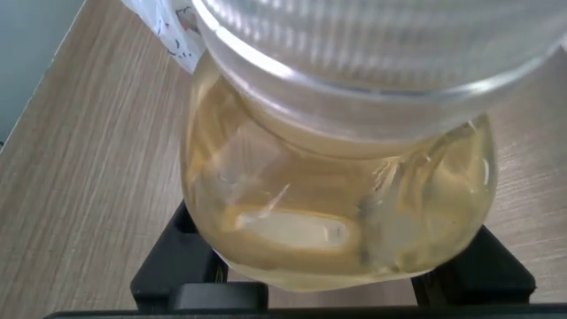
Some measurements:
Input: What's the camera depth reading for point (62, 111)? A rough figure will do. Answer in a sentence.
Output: The estimated depth of point (62, 111) from the camera is 9 inches.
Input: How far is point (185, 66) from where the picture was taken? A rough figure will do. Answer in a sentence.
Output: Seen from the camera, point (185, 66) lies at a depth of 12 inches.
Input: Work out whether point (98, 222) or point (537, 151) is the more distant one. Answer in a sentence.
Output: Of point (98, 222) and point (537, 151), the more remote from the camera is point (537, 151).
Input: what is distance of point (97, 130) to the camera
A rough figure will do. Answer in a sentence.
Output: Point (97, 130) appears at a camera distance of 9 inches.
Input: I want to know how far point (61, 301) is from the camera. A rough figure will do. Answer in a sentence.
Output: The camera is separated from point (61, 301) by 7 inches.
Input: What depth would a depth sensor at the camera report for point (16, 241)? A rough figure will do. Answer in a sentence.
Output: Point (16, 241) sits 7 inches from the camera.
